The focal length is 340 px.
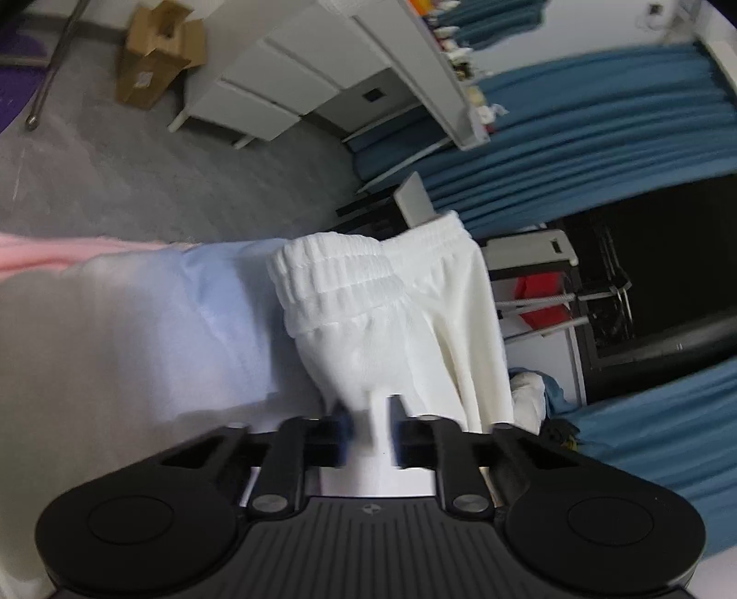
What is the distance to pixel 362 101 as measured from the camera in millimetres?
1630

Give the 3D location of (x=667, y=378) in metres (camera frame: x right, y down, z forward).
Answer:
(1.660, 0.325, 1.417)

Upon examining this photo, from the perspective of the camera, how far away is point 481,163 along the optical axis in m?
1.69

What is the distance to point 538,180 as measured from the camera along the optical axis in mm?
1552

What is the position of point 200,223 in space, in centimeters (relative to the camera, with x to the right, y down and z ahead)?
(-54.1, -30.4, 97.5)

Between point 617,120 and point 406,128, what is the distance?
1.24 meters

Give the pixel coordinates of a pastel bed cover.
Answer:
[138, 332]

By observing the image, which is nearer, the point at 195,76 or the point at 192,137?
the point at 195,76

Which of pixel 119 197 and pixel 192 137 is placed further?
pixel 192 137

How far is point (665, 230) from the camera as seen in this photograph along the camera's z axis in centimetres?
137.4

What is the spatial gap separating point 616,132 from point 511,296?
44.26 inches

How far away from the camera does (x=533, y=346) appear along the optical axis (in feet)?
5.54

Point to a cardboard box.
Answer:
(152, 60)

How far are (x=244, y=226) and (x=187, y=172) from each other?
0.29 metres

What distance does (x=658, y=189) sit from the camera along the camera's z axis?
1.35 metres

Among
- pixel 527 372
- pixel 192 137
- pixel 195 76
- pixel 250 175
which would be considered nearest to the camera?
pixel 195 76

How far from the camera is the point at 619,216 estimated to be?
4.950ft

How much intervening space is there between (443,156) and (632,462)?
1.98 meters

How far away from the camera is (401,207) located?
1.24 meters
